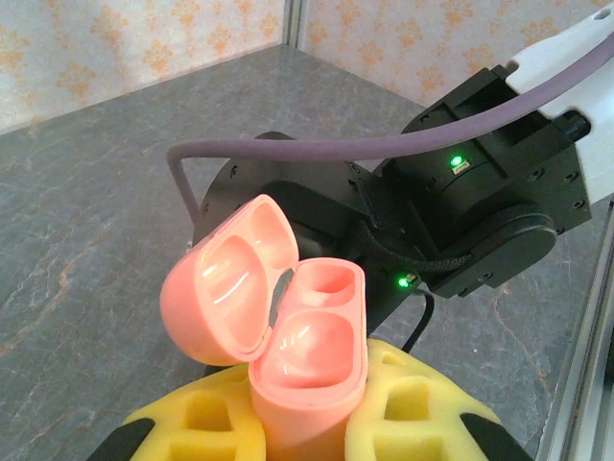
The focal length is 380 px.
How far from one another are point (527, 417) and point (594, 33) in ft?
1.029

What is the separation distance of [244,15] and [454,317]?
686 millimetres

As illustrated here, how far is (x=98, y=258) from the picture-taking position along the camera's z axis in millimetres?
388

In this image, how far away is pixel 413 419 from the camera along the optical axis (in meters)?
0.070

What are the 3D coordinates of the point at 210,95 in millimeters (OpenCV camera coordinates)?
(-158, -234, 648)

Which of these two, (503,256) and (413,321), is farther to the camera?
(413,321)

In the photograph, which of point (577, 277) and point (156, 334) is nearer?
point (156, 334)

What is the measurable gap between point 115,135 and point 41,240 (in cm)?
20.3

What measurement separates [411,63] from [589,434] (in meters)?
0.662

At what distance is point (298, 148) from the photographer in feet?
0.424

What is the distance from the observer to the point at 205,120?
591 millimetres

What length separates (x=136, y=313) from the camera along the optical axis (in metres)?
0.351

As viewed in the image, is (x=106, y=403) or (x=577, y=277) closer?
(x=106, y=403)

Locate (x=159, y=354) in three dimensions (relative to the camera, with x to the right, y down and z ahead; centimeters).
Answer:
(-12.4, 10.8, 32.8)

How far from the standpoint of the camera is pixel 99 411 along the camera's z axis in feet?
0.955

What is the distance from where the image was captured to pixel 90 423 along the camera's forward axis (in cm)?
28.5

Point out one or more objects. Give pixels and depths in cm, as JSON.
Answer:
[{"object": "pink charging case", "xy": [309, 370], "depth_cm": 7.1}]

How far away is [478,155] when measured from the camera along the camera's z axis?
0.159 m
